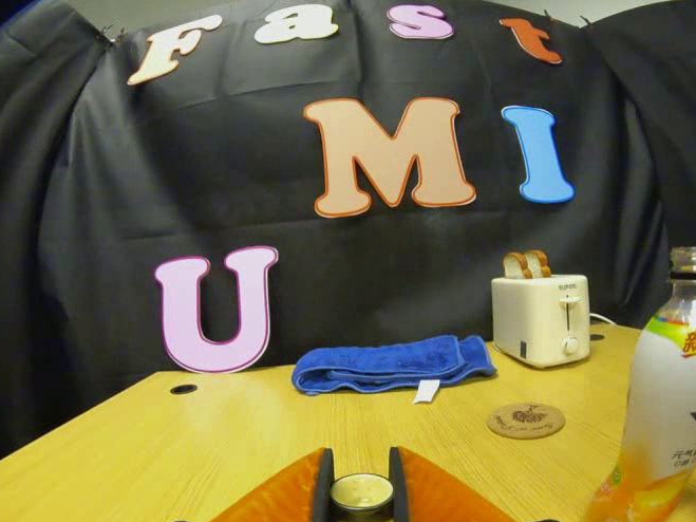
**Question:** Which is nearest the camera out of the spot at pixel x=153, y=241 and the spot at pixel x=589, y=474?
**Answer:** The spot at pixel x=589, y=474

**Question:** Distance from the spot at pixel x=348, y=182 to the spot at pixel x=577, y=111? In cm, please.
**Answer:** 69.7 cm

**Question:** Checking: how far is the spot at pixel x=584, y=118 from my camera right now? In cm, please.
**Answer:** 68.5 cm

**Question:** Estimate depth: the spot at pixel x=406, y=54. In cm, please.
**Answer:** 74.4 cm

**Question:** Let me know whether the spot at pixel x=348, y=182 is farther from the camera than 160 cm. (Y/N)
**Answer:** N

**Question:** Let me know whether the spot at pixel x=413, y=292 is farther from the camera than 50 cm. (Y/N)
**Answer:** Y

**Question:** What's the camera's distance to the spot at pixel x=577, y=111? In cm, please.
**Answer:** 69.7 cm

